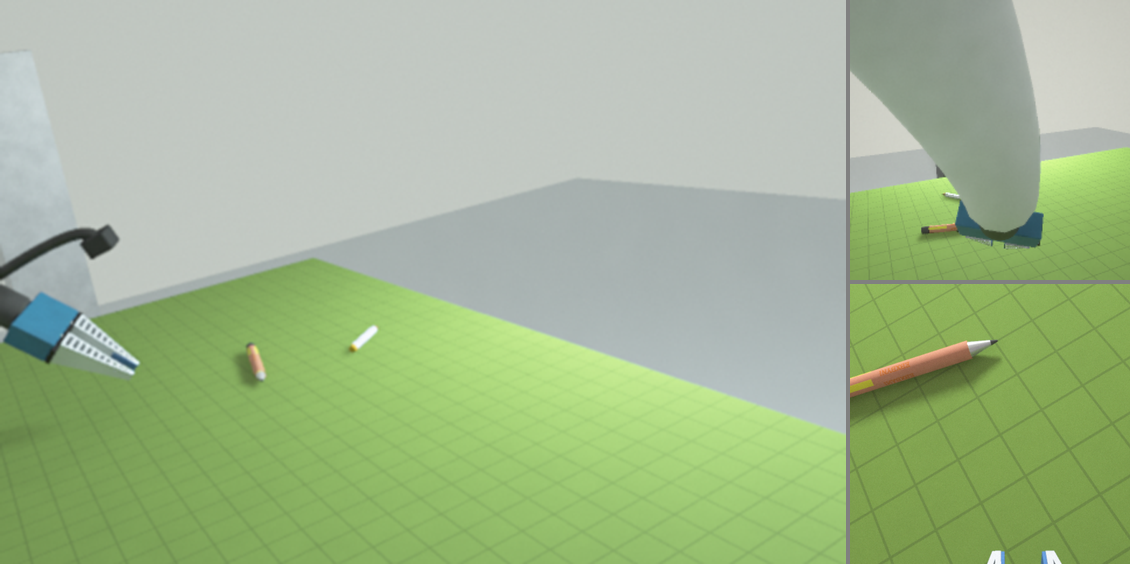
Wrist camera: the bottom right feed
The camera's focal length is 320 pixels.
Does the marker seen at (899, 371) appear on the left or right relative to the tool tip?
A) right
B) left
B

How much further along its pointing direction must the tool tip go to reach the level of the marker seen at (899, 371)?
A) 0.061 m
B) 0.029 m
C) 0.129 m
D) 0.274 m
C

